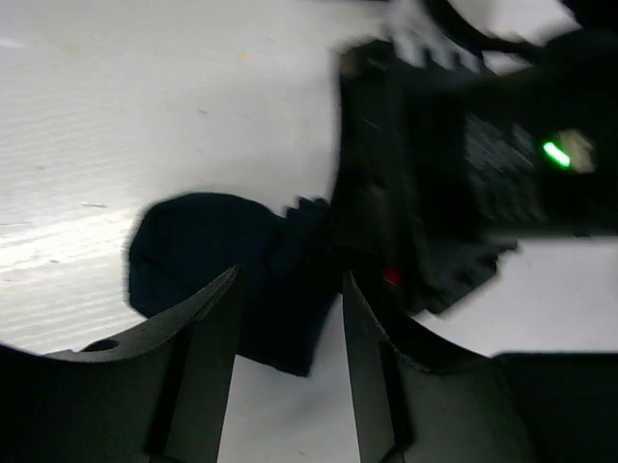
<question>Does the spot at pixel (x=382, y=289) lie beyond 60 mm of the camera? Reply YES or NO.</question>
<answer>YES</answer>
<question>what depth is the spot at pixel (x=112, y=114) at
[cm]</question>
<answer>20.6 cm</answer>
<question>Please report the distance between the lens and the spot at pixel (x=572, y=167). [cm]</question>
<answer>9.0 cm</answer>
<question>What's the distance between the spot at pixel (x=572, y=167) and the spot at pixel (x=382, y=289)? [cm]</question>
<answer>6.8 cm</answer>
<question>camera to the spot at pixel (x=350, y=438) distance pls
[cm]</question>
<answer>22.5 cm</answer>
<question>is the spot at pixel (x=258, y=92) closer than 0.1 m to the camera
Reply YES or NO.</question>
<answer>NO</answer>
